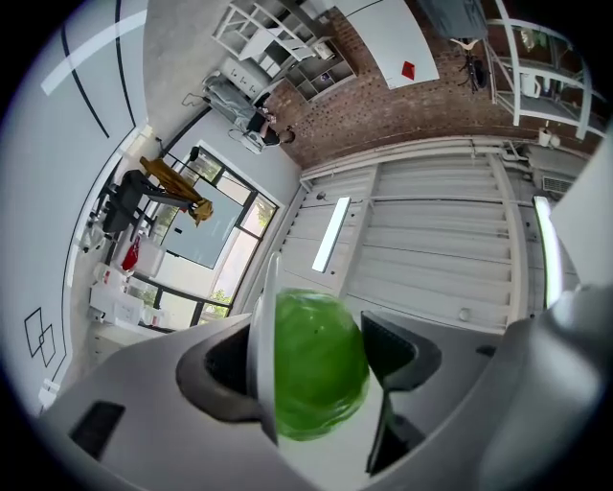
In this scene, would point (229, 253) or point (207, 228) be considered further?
point (229, 253)

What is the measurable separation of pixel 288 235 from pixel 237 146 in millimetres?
2142

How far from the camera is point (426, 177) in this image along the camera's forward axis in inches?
67.52

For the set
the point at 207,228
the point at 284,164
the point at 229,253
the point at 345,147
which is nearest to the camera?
the point at 207,228

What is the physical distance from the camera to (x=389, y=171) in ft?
7.246

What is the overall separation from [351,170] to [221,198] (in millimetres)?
2584

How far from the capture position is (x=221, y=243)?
6.934ft

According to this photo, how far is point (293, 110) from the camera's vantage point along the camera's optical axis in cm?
200.3

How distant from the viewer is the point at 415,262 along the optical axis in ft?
4.679

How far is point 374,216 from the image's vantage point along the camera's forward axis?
2027mm

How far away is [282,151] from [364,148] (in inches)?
73.57

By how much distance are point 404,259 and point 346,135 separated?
2.262m

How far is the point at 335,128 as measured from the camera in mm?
2116

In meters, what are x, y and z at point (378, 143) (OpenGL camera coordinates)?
(1.212, 1.757, -2.047)

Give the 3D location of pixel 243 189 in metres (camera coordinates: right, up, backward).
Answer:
(-1.400, 1.220, -2.888)

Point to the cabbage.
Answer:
(319,363)

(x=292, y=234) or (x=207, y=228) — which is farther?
(x=292, y=234)

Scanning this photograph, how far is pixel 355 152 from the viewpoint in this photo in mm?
2446
